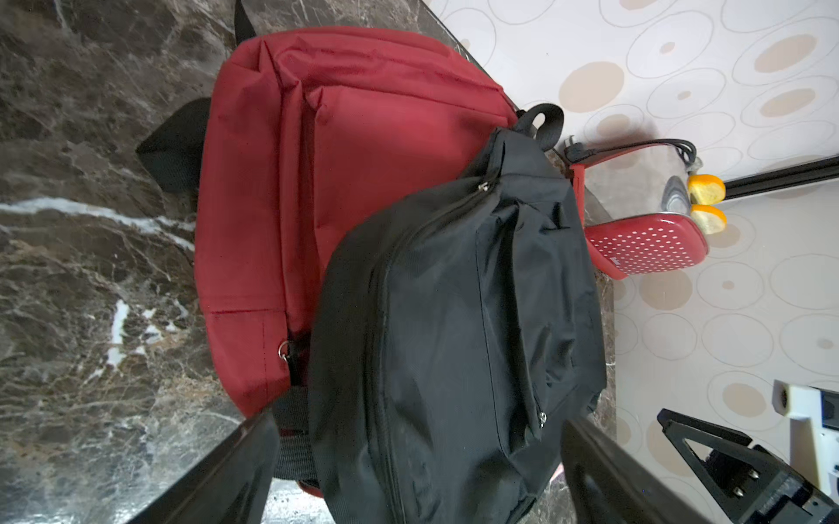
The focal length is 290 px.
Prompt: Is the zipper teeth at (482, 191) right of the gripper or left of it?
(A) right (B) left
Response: A

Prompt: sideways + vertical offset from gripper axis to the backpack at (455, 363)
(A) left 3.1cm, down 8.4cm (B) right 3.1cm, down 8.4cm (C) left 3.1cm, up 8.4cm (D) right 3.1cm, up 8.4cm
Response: B

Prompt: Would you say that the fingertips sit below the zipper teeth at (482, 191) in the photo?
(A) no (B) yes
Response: B

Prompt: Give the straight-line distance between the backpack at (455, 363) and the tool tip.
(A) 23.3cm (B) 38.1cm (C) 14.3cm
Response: C

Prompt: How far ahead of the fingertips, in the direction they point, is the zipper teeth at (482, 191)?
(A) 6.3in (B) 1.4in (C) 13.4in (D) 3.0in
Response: A

